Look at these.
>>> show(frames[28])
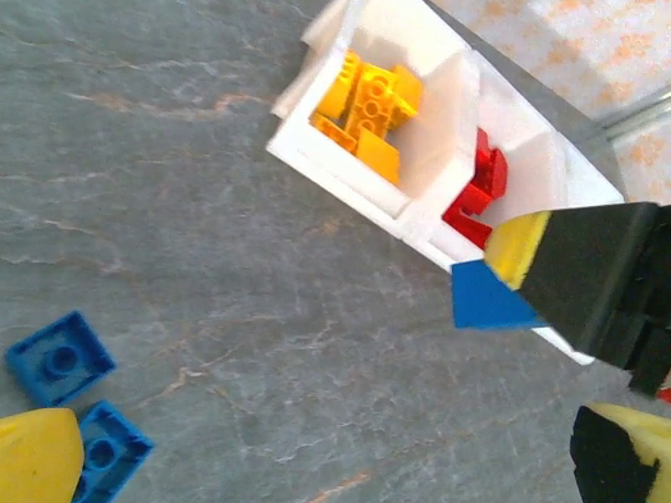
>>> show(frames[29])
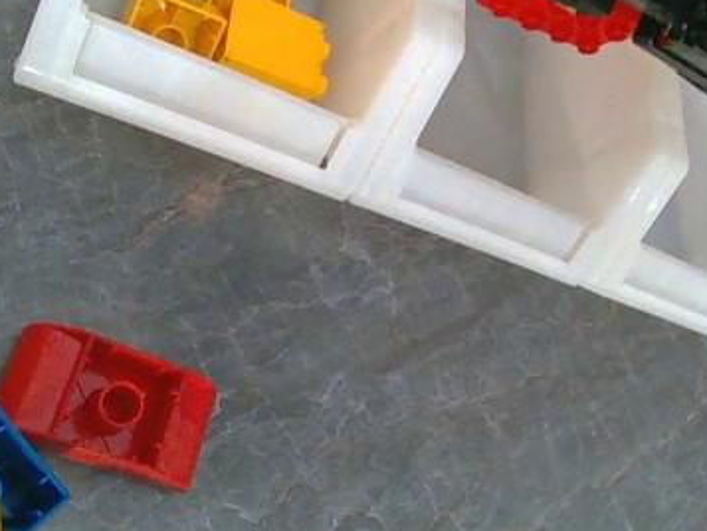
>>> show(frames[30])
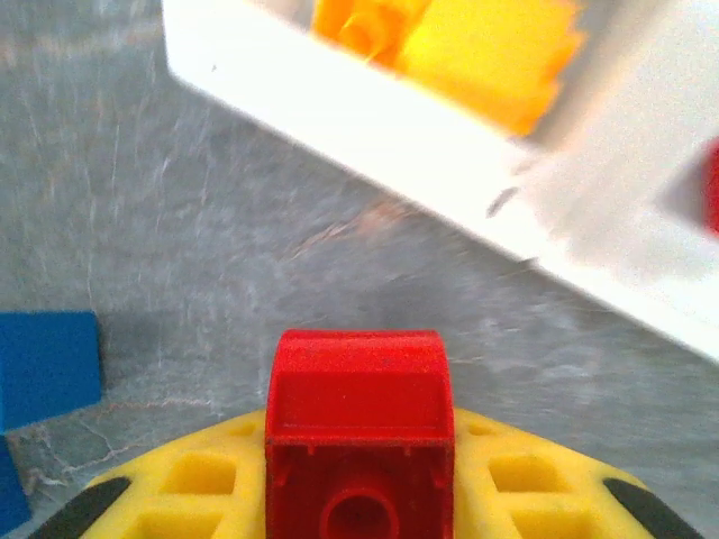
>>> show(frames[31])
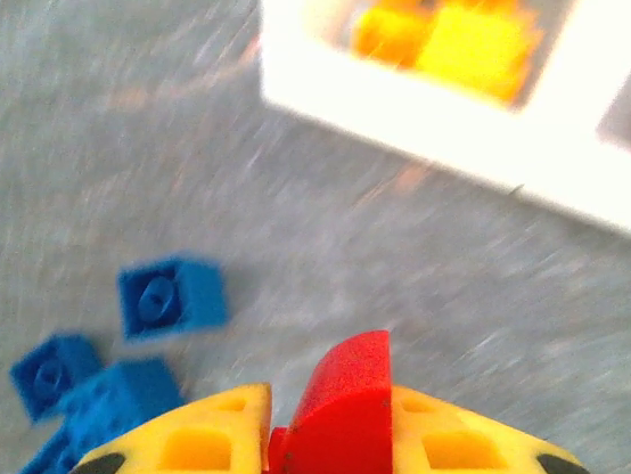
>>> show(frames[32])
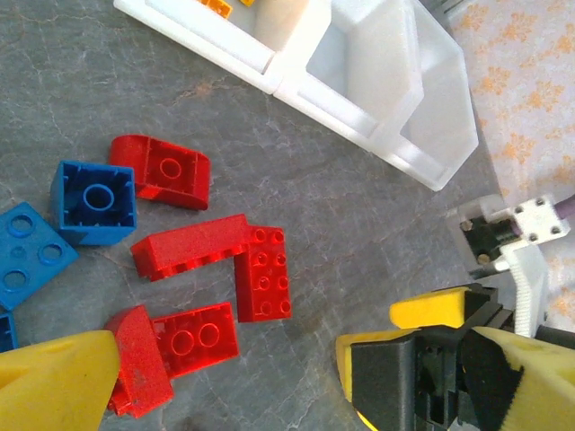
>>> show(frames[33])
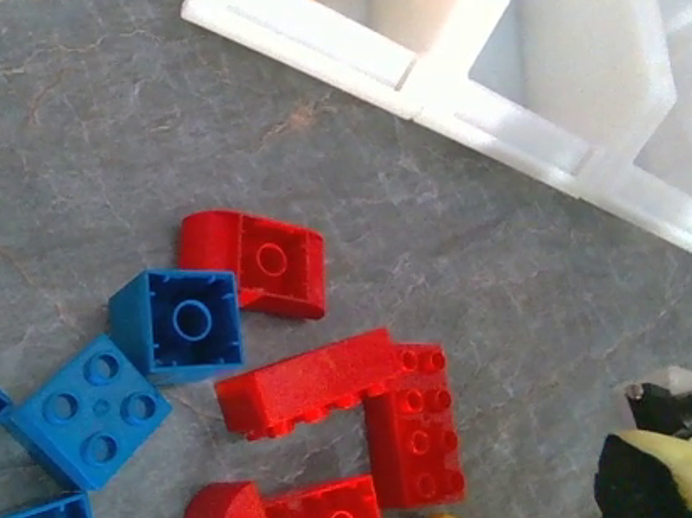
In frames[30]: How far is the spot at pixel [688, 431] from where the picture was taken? 138 mm.
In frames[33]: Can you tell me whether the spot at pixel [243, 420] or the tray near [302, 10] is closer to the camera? The spot at pixel [243, 420].
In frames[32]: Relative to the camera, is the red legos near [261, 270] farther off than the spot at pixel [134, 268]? Yes.
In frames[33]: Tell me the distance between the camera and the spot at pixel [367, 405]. 285 mm.
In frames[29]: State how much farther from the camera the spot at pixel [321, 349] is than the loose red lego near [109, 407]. 66 mm.
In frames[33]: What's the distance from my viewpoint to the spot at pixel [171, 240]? 255 mm.
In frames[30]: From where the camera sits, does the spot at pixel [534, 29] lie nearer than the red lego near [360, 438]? No.
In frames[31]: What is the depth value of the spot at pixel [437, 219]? 211 mm.
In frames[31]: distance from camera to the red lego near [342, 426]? 68 mm.
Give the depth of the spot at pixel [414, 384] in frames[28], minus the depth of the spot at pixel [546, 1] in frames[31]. 156 mm.
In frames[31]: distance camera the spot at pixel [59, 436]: 215 mm.
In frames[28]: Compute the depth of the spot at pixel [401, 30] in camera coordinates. 419 mm.
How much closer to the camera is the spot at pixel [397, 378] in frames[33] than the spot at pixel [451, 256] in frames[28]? 108 mm.
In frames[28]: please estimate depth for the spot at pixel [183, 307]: 276 mm.
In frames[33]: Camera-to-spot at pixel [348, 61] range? 294 mm.
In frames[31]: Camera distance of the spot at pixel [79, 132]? 262 mm.
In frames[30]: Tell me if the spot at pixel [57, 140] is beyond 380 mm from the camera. No.
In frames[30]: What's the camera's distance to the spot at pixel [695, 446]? 137 mm.
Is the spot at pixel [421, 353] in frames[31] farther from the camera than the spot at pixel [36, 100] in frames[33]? No.
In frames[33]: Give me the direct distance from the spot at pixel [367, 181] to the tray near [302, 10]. 90 mm.
